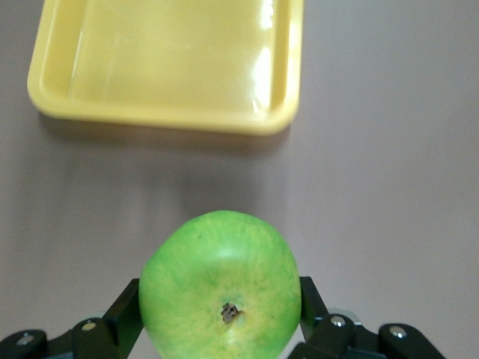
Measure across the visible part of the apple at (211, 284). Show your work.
Physical size ~ 6.9 cm
Edges: (139, 284), (299, 284)
Size in pixels = 299 - 139 = 160 px
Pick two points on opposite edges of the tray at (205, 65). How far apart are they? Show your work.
Physical size ~ 25.6 cm
Edges: (30, 67), (299, 67)
Size in pixels = 299 - 30 = 269 px
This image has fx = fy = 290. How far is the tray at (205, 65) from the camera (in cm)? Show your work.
Distance = focal length * physical size / size in pixels = 290 * 25.6 / 269 = 27.6 cm
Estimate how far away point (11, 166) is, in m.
0.286
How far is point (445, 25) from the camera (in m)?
0.318
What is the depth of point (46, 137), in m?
0.291
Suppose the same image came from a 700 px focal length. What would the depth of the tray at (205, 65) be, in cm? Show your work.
Distance = focal length * physical size / size in pixels = 700 * 25.6 / 269 = 66.6 cm
